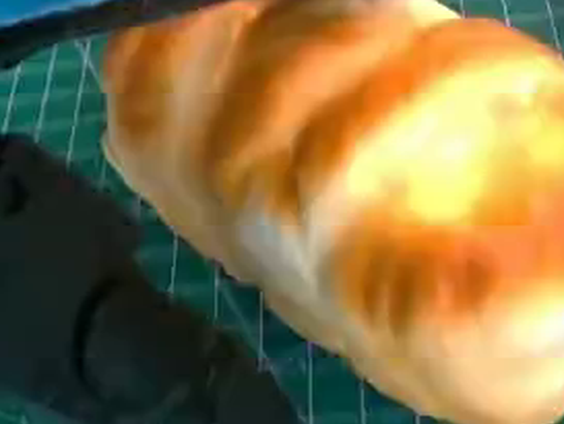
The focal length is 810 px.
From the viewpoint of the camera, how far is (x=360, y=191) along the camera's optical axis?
4.22 inches

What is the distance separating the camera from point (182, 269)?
0.559ft

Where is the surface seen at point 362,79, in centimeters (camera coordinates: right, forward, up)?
(1.1, 11.2, 1.9)

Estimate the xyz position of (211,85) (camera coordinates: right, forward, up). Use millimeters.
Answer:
(-10, 122, 19)

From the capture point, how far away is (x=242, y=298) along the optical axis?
0.16 m

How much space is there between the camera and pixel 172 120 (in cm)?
12.5

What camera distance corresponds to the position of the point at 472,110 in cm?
10.8

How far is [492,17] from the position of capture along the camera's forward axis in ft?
0.60

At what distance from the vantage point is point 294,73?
115 mm

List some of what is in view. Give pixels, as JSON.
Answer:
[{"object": "bread", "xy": [426, 201]}]

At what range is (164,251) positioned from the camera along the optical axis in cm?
17.3
